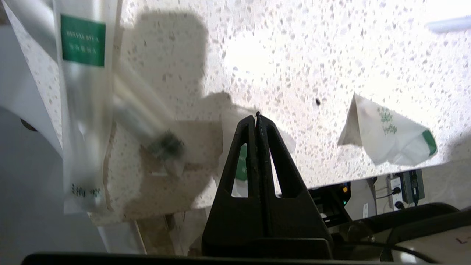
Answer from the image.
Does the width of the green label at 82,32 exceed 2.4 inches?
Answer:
no
